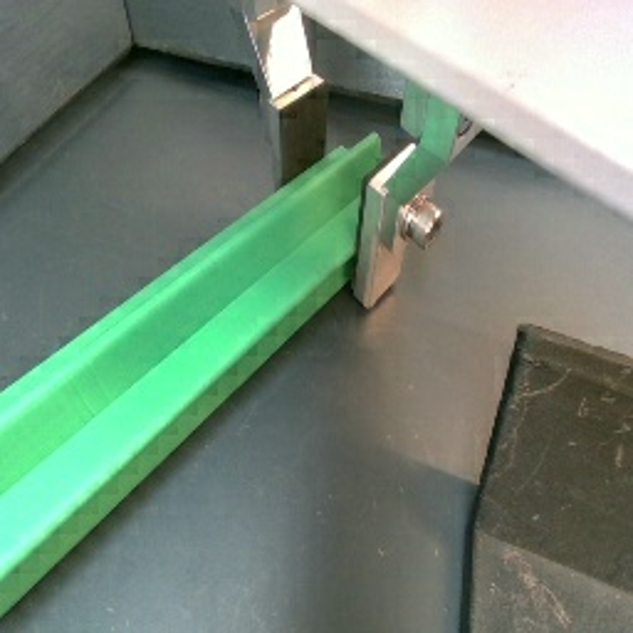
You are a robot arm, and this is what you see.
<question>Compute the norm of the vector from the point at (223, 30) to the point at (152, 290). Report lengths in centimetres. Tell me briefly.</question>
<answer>About 15.0 cm apart.</answer>
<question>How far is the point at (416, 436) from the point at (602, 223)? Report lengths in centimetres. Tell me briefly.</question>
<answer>About 12.4 cm apart.</answer>
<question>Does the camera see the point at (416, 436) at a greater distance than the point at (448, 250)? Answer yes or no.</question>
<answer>no</answer>
